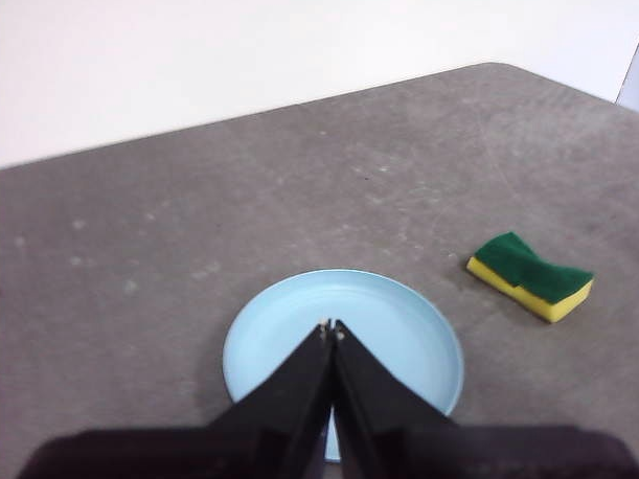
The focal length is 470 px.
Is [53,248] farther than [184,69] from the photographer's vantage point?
No

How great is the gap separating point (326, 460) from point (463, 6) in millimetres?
969

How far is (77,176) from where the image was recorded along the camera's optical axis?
2.234 feet

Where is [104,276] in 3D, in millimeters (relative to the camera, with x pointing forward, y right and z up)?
(517, -231, -40)

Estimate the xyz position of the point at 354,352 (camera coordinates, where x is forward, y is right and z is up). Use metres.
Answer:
(0.109, 0.008, -0.026)

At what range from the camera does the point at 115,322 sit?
18.31 inches

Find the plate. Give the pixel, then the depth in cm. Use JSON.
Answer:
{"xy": [407, 335], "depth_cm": 45.0}

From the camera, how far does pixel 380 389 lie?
91 millimetres

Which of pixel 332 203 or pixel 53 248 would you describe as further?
pixel 332 203

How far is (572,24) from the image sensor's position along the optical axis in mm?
1195

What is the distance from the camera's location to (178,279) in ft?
1.69

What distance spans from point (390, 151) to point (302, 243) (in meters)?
0.28

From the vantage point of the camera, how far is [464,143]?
0.79 metres

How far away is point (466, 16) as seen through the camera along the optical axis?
1.02 meters

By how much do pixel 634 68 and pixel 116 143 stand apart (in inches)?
53.70

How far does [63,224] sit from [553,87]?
96.6 centimetres

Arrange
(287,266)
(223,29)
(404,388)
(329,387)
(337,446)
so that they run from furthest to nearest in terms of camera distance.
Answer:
(223,29) > (287,266) > (337,446) > (329,387) > (404,388)

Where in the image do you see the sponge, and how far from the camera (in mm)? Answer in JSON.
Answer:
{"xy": [531, 274], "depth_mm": 480}

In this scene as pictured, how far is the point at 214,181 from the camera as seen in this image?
2.225 feet
